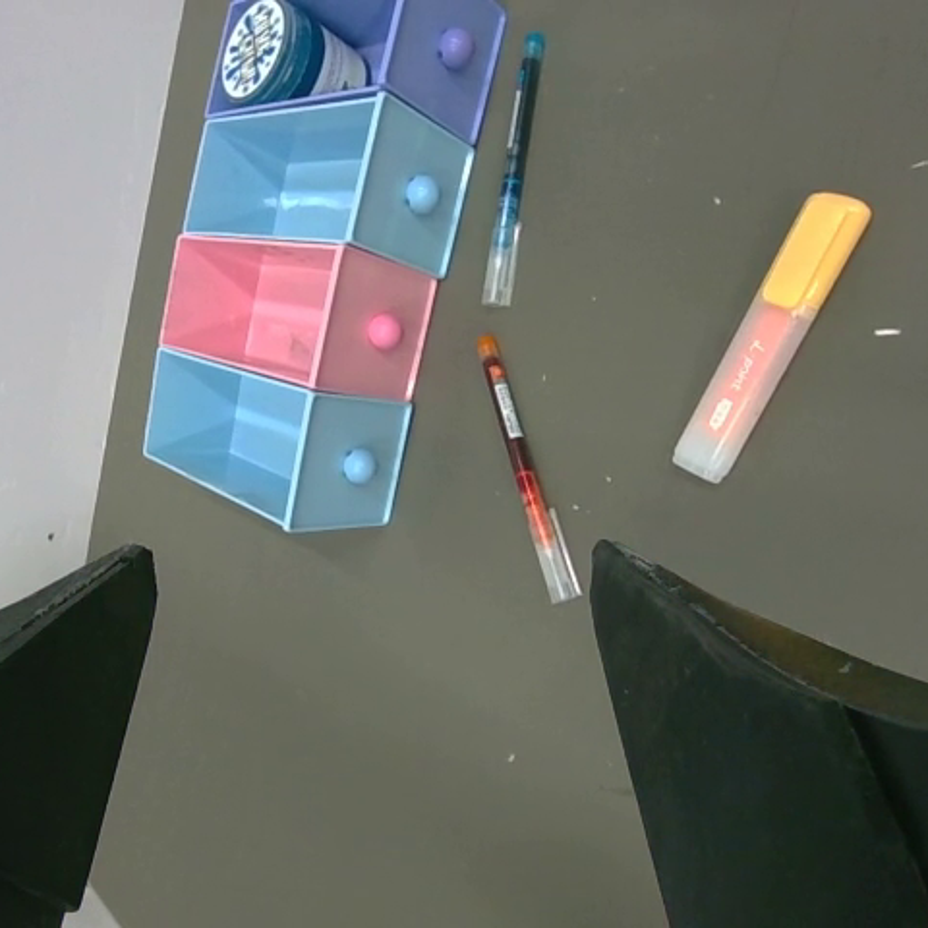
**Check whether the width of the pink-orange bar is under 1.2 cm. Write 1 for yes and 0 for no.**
0

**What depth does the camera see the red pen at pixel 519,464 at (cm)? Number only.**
38

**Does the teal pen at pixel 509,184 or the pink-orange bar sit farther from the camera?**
teal pen

